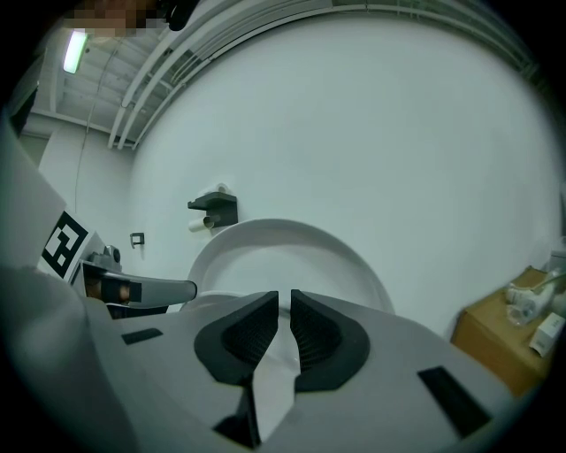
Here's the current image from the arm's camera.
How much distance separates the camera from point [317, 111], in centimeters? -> 35.3cm
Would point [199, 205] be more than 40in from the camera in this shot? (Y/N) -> N
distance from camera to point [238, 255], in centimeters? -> 21.4cm
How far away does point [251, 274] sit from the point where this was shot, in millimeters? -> 201mm
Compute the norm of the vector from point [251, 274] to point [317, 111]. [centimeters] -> 50.3cm
